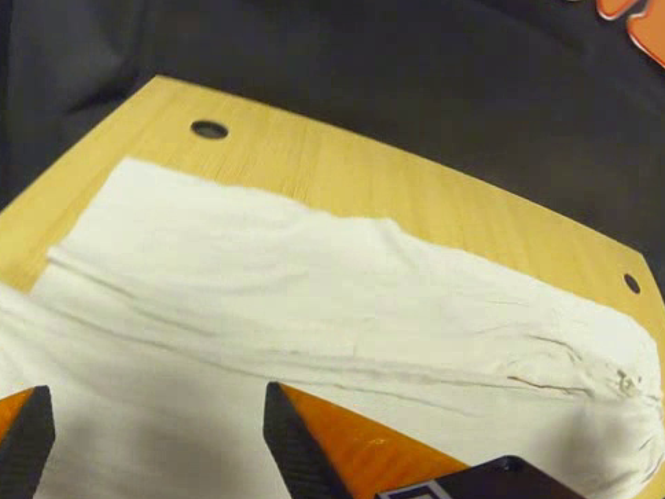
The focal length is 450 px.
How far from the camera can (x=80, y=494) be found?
0.698 feet

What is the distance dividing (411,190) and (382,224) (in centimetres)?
12.6

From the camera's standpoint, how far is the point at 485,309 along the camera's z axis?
488 millimetres

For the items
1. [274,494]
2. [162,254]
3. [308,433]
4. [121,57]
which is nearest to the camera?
[308,433]

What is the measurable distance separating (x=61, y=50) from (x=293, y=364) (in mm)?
616

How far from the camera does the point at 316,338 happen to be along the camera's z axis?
1.291 feet

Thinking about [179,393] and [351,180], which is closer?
[179,393]

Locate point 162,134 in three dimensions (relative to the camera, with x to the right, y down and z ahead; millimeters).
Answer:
(-230, -184, 557)

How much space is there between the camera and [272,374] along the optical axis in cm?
34.3

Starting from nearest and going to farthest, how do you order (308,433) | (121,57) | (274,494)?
(308,433) → (274,494) → (121,57)

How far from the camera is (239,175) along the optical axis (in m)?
0.546

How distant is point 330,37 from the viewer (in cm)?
58.9

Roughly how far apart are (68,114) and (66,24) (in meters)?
0.179

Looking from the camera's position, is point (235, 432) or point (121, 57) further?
point (121, 57)

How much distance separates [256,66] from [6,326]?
568 mm

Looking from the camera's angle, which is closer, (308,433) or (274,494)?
(308,433)

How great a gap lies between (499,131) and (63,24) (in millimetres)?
734

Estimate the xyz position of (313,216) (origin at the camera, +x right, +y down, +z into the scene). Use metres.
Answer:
(-0.022, -0.045, 0.535)

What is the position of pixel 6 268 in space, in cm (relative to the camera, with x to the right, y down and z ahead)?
(-27.9, 2.7, 30.5)

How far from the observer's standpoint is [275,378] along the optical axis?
34.3 centimetres

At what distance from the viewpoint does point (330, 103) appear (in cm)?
68.8

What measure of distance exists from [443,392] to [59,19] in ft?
2.457

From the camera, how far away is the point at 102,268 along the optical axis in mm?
354
